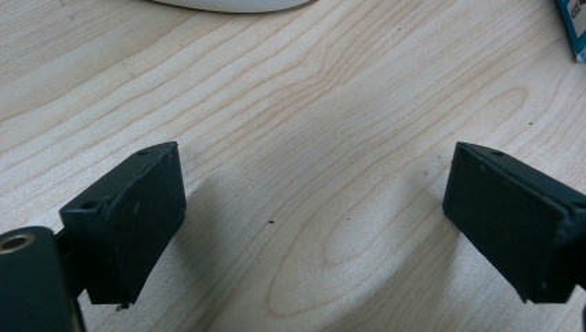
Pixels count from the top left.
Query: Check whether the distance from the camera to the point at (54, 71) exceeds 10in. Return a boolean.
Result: False
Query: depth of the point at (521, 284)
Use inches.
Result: About 2.6in.
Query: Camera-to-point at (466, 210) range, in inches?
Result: About 3.2in.
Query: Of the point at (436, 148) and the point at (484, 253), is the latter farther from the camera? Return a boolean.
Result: False
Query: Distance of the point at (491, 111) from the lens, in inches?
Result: About 4.5in.
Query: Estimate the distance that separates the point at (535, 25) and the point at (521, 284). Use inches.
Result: About 4.9in.
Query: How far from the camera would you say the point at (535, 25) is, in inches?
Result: About 5.2in.
